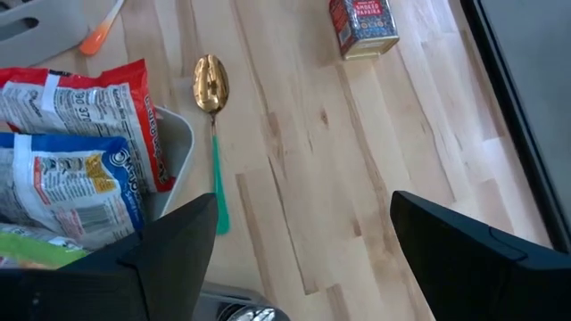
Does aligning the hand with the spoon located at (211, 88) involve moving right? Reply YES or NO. NO
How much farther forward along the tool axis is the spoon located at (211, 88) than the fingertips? About 24.0 centimeters, forward only.
